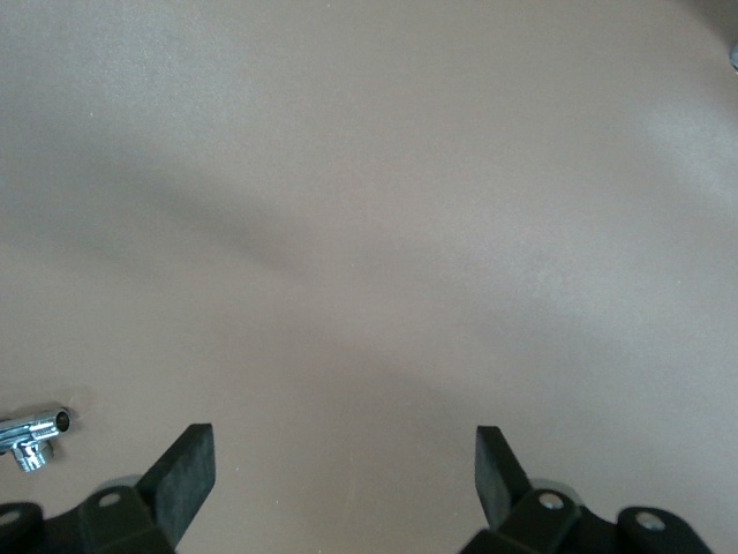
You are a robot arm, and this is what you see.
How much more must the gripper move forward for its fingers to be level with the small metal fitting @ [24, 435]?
13.3 cm

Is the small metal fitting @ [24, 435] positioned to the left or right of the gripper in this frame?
left

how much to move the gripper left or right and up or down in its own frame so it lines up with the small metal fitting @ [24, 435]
left by 22.7 cm, down by 5.4 cm

